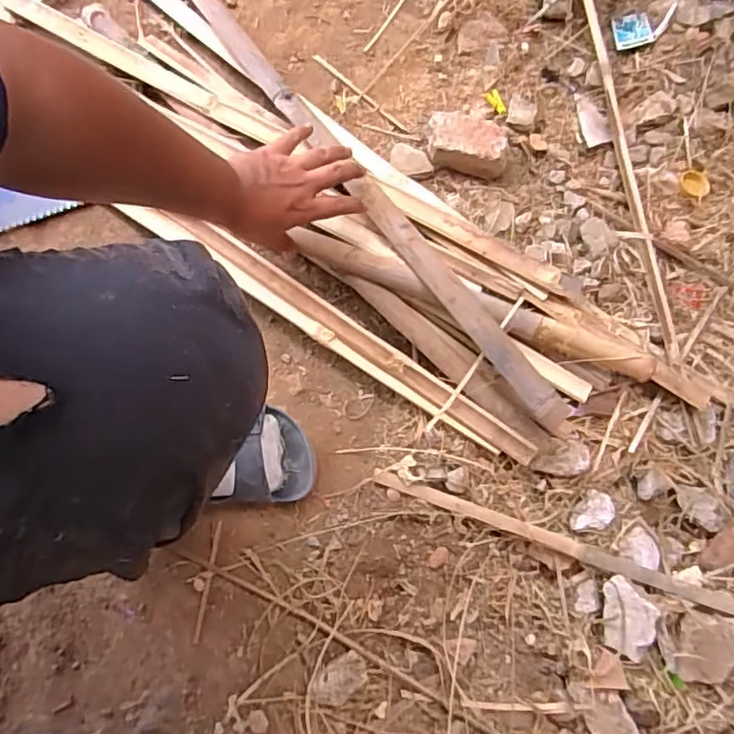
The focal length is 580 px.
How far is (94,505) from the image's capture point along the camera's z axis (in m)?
0.271

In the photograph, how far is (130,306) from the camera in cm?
26.8

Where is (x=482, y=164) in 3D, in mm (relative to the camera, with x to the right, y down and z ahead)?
(151, -263, 724)

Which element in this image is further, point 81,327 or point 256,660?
point 256,660

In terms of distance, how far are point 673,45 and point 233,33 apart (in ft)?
2.040

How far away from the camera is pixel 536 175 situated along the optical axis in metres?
0.752

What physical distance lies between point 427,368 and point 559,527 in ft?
0.765

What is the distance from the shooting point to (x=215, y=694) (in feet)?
2.148

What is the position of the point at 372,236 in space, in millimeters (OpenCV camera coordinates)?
(9, -158, 680)

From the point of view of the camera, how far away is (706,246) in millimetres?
710

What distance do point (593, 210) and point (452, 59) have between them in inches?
11.58

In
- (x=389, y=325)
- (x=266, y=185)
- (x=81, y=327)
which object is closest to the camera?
(x=81, y=327)

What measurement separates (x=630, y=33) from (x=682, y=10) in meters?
0.079

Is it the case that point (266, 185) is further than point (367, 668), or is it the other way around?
point (367, 668)

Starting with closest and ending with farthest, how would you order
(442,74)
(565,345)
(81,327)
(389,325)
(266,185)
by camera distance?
(81,327) < (266,185) < (565,345) < (389,325) < (442,74)

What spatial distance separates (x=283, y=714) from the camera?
0.649 meters

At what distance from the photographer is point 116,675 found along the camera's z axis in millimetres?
656

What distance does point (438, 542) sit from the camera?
669 mm

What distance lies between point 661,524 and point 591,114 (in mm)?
545

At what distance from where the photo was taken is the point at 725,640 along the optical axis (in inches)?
23.84

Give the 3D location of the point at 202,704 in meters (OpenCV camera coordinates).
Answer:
(-0.172, 0.358, 0.653)

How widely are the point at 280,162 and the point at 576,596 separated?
568 millimetres

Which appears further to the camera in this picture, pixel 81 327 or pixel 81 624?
pixel 81 624
